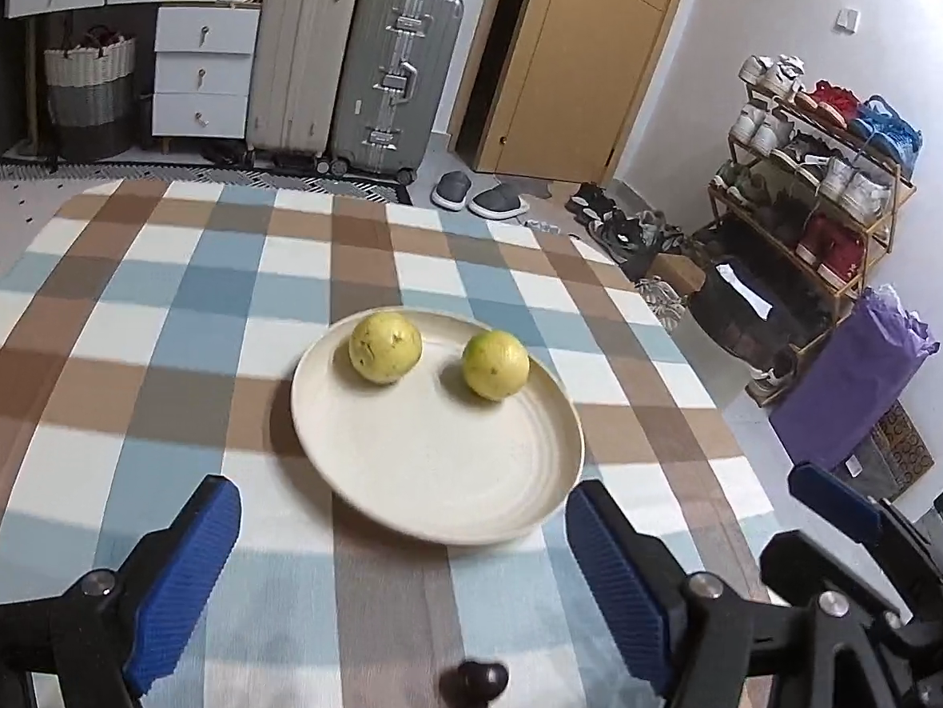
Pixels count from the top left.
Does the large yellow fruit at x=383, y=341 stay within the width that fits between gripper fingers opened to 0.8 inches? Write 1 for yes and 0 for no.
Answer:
0
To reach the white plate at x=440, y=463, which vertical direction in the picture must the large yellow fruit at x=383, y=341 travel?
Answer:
down
